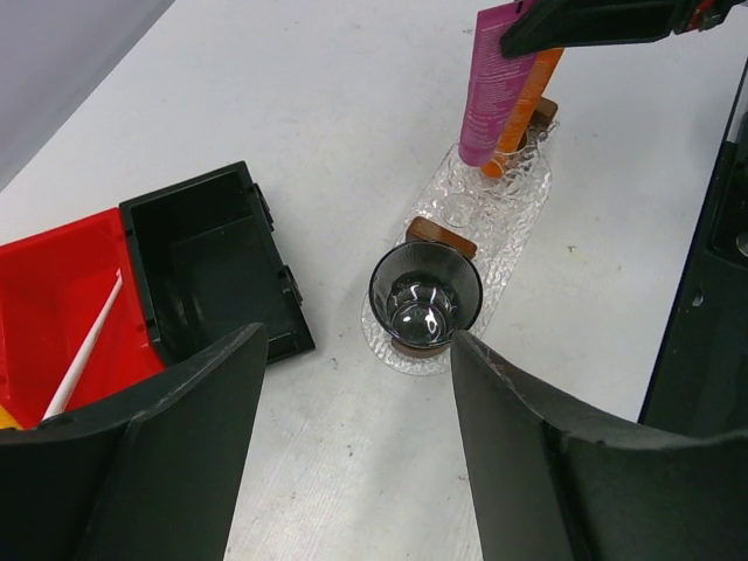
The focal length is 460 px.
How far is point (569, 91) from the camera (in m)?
0.536
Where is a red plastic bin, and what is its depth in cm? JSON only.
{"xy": [59, 274], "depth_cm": 44.4}
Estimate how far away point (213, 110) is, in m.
0.545
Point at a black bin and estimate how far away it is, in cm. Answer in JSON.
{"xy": [212, 274], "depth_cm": 46.7}
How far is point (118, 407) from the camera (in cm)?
8.2
